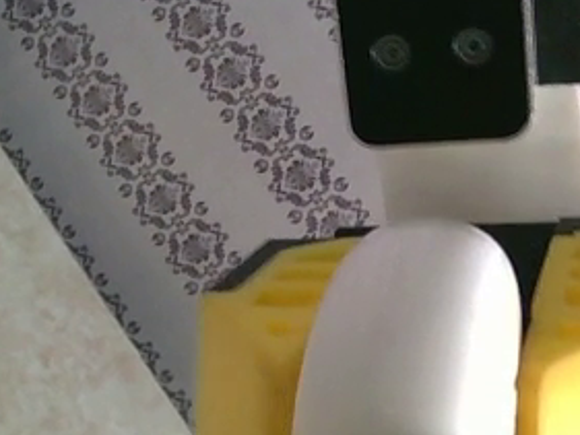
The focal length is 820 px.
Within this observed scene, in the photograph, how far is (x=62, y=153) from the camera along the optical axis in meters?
0.857

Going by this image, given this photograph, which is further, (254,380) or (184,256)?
(184,256)

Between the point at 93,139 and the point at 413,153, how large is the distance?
0.693m

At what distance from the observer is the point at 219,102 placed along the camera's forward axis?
0.801 metres

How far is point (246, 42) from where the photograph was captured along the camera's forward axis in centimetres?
78.5

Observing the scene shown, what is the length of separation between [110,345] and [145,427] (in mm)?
81

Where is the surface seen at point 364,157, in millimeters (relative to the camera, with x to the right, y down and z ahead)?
(71, -56, 765)

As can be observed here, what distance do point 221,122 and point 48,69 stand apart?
19.2 cm

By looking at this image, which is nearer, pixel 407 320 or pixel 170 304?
pixel 407 320

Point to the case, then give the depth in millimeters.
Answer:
(413, 388), 80 millimeters

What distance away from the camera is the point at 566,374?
93 millimetres

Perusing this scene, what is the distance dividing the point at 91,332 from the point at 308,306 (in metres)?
0.636

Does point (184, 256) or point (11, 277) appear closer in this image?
point (11, 277)

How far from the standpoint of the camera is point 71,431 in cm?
64.3

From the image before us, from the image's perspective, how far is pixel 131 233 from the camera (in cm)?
84.6

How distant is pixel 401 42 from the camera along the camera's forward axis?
0.176m

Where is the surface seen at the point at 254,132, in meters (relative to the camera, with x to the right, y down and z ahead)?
(-0.032, -0.082, 0.794)

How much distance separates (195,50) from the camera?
31.55 inches
